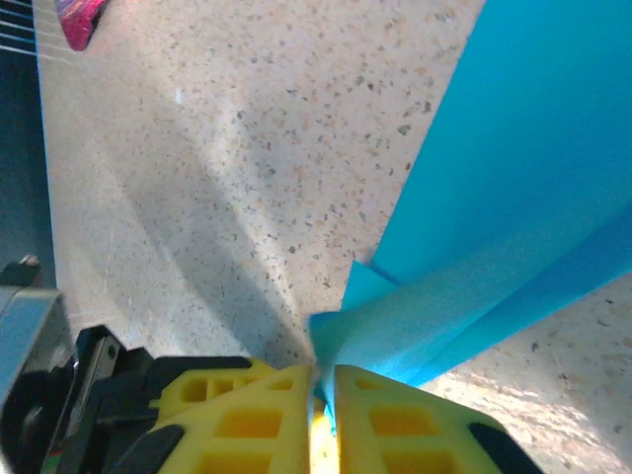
Between the paper at pixel (513, 148) and the surface at (172, 147), the lens is nearest to the paper at pixel (513, 148).
The depth of the surface at (340, 316) is 149 mm.
Measured from the camera, the surface at (433, 134) is 114 mm away.
In this image, the depth of the surface at (513, 169) is roughly 96 mm.
The surface at (172, 147) and the paper at pixel (513, 148) are 214 mm apart.
Looking at the surface at (220, 31) and the surface at (597, 242), the camera sits closer to the surface at (597, 242).
Along the camera's viewing axis, the surface at (578, 428) is 94 mm out.
